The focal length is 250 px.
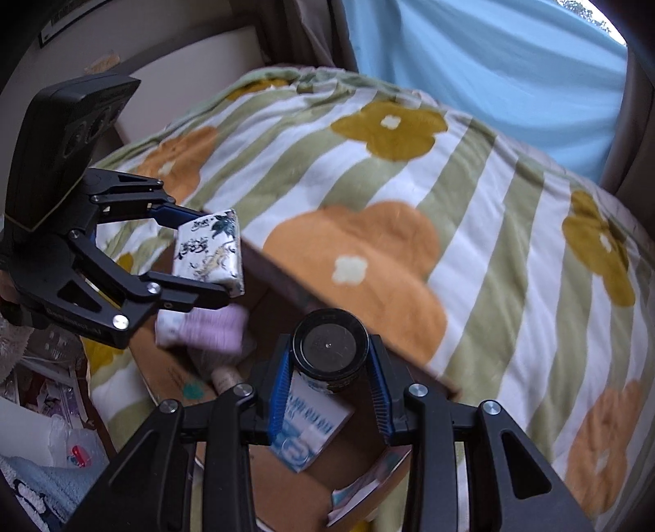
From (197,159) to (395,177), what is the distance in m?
0.441

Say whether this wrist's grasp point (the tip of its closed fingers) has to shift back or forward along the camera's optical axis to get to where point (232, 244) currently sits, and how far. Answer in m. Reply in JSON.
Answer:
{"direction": "forward", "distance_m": 0.031}

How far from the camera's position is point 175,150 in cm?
49.3

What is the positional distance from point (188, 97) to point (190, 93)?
15 mm

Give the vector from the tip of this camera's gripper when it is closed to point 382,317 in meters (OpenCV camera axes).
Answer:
(0.061, 0.005, 0.149)

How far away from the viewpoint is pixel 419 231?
33.9 cm

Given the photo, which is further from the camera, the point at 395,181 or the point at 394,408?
the point at 395,181

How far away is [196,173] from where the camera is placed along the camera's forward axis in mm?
487

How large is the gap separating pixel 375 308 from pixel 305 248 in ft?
0.433

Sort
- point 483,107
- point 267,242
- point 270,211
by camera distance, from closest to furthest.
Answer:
point 267,242, point 270,211, point 483,107

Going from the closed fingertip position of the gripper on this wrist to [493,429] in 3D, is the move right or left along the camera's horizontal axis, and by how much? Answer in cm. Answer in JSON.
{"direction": "right", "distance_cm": 4.8}

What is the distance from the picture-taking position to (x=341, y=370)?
10.3 cm

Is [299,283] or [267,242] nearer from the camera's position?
[299,283]

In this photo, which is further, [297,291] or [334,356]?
[297,291]

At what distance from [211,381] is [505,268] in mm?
415

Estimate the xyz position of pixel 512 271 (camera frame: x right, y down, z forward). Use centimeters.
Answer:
(26.3, -1.2, 28.7)

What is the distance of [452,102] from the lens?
688 mm

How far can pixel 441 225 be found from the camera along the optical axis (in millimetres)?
341

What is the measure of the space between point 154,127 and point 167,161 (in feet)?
0.830

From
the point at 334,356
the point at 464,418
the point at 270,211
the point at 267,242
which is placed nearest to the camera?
the point at 464,418

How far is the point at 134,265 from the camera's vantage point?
0.378m

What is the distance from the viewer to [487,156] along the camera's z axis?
16.70 inches

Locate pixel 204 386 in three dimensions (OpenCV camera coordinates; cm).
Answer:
(-14.0, 12.1, 24.4)

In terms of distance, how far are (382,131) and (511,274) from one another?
15.77 inches

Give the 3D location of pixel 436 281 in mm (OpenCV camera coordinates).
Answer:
(138, 2, 298)

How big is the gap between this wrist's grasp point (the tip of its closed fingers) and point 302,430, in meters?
0.123

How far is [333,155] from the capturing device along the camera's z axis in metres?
0.434
